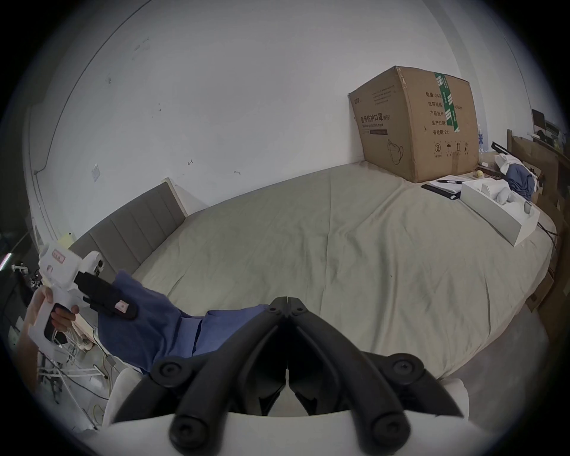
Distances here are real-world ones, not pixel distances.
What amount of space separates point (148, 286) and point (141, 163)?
4.096 feet

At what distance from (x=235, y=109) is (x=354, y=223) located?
1.077 meters

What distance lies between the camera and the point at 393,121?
1.822 ft

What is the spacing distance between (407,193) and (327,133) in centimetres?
75.3

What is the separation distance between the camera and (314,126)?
100.4 centimetres

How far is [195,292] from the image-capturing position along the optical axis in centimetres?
40.8

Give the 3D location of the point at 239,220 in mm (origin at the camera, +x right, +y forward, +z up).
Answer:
(-209, 766, 38)

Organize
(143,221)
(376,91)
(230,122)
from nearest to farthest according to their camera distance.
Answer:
(376,91)
(143,221)
(230,122)

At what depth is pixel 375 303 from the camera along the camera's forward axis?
0.242m

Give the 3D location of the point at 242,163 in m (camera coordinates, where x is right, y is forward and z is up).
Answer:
(-0.304, 1.140, 0.466)

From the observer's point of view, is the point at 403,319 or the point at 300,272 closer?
the point at 403,319

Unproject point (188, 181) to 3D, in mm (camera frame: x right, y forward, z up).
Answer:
(-785, 1197, 377)

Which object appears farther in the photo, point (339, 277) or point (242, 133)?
point (242, 133)

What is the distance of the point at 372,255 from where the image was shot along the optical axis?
1.102 ft

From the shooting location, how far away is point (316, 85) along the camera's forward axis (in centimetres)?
85.4

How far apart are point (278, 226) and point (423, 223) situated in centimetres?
45.7

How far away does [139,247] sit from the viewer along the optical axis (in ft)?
2.549

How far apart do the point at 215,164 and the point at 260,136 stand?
39.7 centimetres

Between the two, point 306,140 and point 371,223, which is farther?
point 306,140

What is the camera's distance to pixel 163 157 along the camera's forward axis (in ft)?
3.555

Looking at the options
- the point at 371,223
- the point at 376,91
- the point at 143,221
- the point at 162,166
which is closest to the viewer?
the point at 371,223

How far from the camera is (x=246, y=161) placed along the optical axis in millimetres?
1128

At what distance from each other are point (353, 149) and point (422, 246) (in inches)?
39.22
